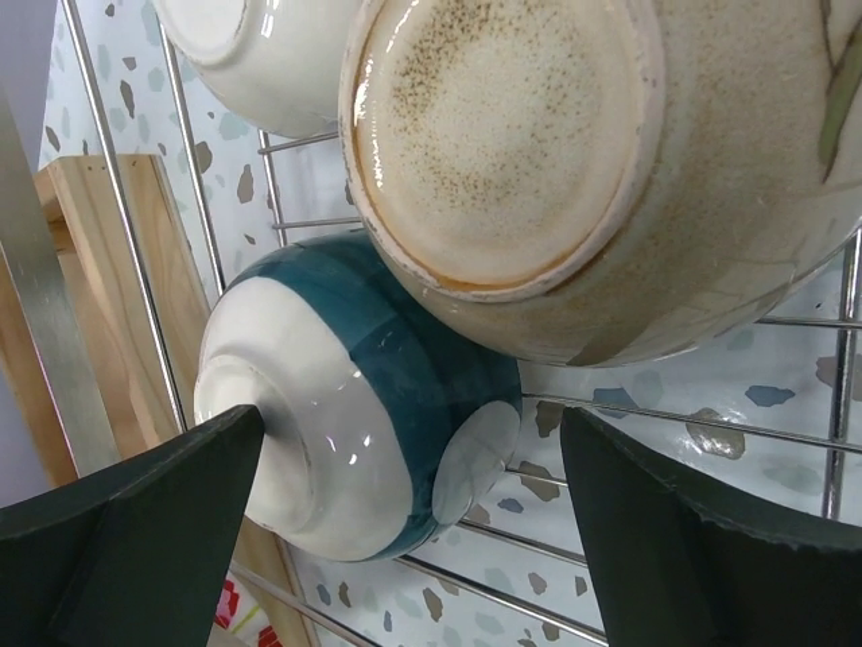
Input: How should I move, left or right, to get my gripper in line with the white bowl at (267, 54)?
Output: Left, no doubt.
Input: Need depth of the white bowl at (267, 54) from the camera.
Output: Roughly 147 mm.
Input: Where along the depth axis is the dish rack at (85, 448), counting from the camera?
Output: Estimated at 178 mm.
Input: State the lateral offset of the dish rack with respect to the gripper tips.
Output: Should be 113 mm left.
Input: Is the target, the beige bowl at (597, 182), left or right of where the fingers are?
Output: Right.
